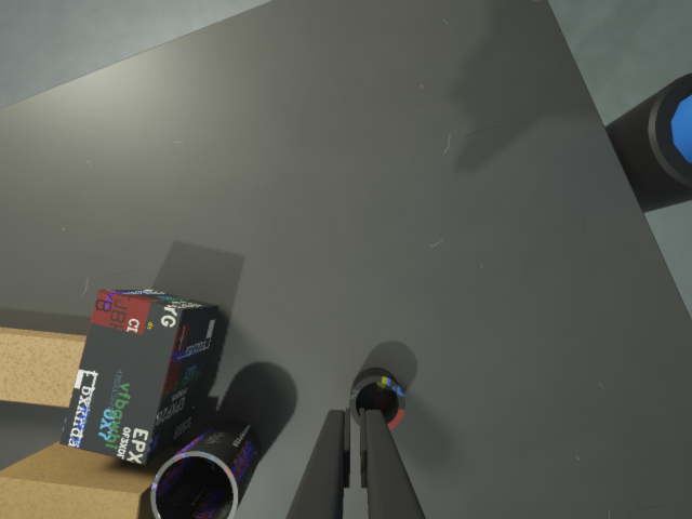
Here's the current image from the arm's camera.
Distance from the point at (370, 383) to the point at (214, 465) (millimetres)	138
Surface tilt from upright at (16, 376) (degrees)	90
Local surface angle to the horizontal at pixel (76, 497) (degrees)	0
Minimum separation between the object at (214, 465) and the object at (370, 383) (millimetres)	73
